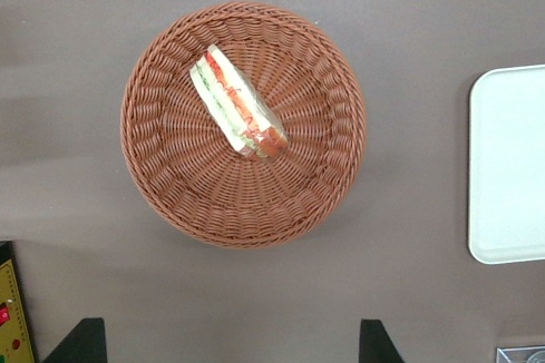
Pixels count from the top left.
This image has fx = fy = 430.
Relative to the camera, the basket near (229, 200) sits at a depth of 57.8 cm.
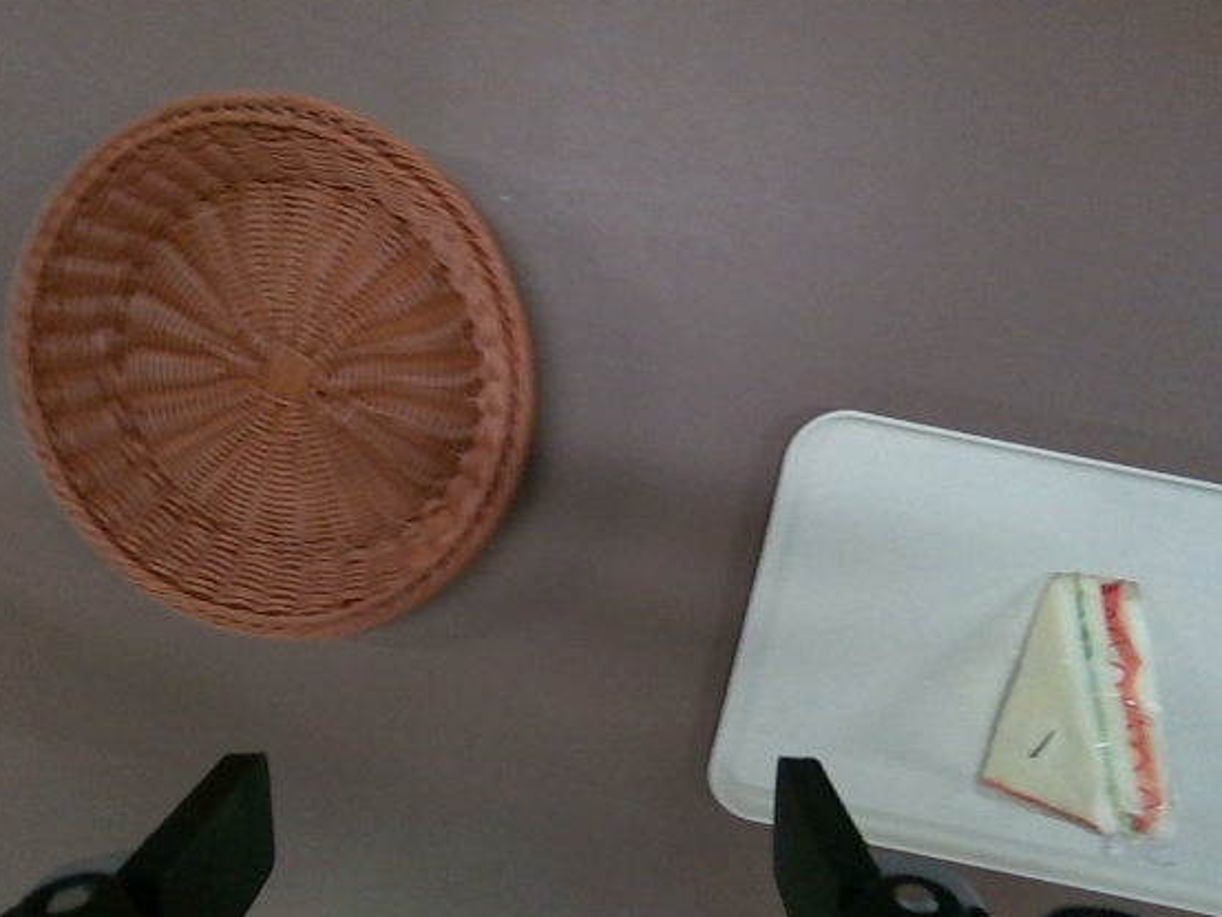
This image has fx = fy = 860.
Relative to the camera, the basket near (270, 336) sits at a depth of 49.6 cm.
